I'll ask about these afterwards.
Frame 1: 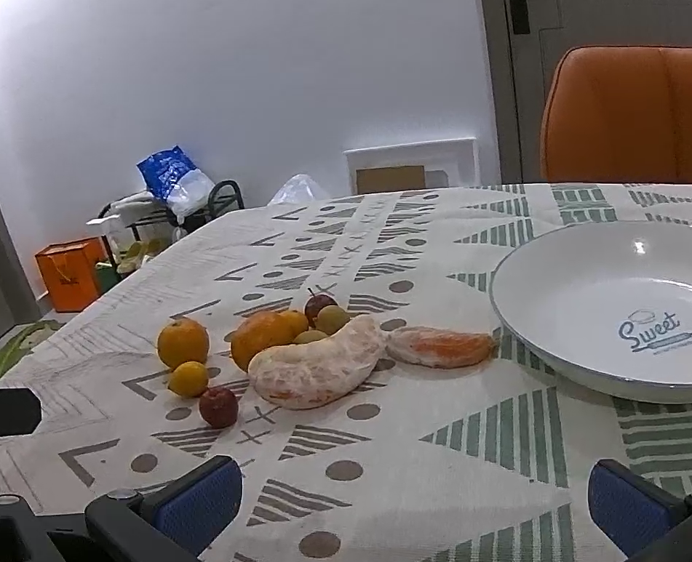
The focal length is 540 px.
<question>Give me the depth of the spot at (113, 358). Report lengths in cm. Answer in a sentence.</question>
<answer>That's 42.9 cm.</answer>
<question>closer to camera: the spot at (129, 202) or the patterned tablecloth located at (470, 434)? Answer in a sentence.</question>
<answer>The patterned tablecloth located at (470, 434) is nearer.</answer>
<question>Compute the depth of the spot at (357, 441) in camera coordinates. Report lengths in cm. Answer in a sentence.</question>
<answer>I'd estimate 28.6 cm.</answer>
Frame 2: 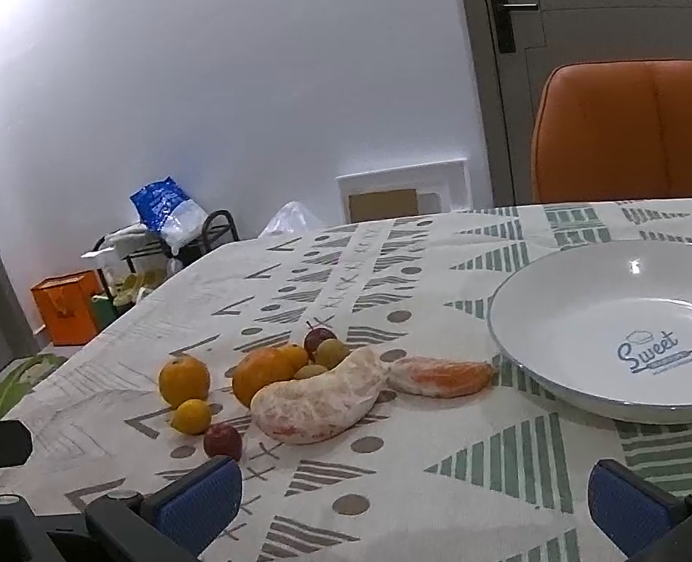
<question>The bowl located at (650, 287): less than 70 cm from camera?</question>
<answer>yes</answer>
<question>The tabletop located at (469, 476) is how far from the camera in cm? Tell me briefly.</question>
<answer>Depth: 26.0 cm.</answer>
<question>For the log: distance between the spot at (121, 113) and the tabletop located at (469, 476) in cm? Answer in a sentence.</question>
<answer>The distance is about 228.8 cm.</answer>
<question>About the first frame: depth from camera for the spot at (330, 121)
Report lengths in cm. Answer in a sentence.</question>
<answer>It's about 193.0 cm away.</answer>
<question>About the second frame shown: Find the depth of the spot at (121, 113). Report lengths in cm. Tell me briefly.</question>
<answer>Approximately 212.2 cm.</answer>
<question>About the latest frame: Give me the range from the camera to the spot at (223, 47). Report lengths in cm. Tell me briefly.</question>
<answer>Close to 189.1 cm.</answer>
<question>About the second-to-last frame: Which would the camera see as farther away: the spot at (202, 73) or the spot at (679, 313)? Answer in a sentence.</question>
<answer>The farther one is the spot at (202, 73).</answer>
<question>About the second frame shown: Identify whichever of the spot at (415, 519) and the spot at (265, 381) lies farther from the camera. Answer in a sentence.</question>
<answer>The spot at (265, 381) lies farther out.</answer>
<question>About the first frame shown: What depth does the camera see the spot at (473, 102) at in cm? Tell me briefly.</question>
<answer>Roughly 174.2 cm.</answer>
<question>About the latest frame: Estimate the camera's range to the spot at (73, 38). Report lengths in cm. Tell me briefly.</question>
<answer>Estimated at 203.2 cm.</answer>
